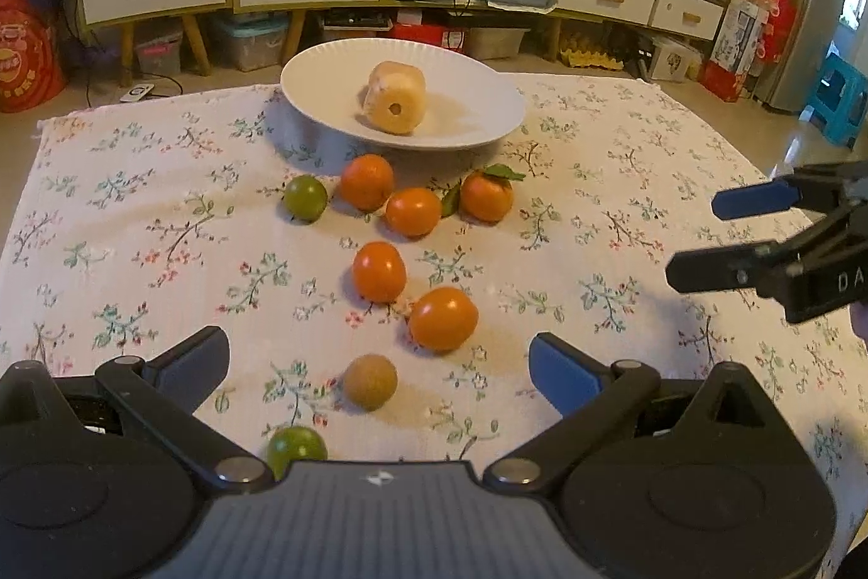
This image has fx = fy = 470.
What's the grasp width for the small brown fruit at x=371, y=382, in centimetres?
2.8 centimetres

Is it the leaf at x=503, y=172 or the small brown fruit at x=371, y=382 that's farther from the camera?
the leaf

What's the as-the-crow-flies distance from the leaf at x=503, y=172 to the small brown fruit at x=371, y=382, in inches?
7.1 inches

